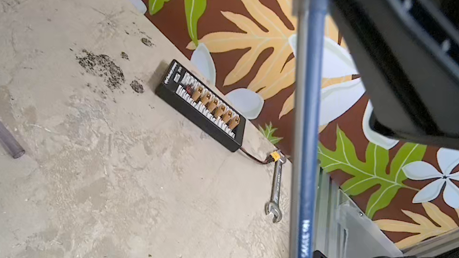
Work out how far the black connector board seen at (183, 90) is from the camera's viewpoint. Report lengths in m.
0.447 m
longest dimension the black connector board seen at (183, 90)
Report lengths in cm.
13.7 cm
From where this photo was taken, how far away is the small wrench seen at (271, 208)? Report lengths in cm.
48.7 cm
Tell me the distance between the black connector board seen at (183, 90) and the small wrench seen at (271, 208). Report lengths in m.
0.207 m
